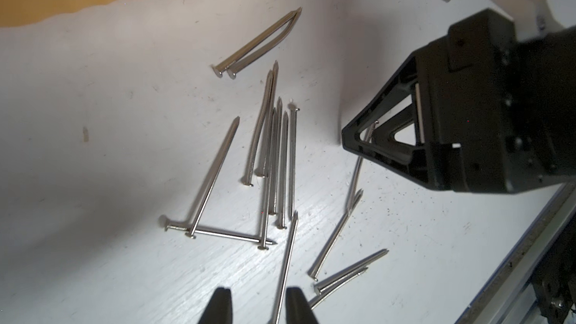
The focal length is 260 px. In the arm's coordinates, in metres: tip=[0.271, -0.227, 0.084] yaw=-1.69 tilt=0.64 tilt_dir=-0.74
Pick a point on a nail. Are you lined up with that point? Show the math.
Nail: pixel (295, 218)
Where the gripper would land if lowered vertically: (216, 243)
Error right in the picture ≈ 0.055 m
Error up in the picture ≈ 0.010 m
Picture right, in the arm's axes = (cos(yaw), sin(yaw)) = (cos(-1.69), sin(-1.69)) = (-0.119, -0.993)
Picture up, in the arm's axes = (-sin(yaw), cos(yaw)) = (0.993, -0.119)
Move = error right × picture right + error up × picture up = 0.055 × (-0.119, -0.993) + 0.010 × (0.993, -0.119) = (0.003, -0.056) m
Goal = tip + move = (0.271, -0.227) + (0.003, -0.056) = (0.274, -0.283) m
Distance to move = √(0.003² + (-0.056)²) = 0.056 m
Lined up (within 0.02 m)? 0.056 ≥ 0.02, so no
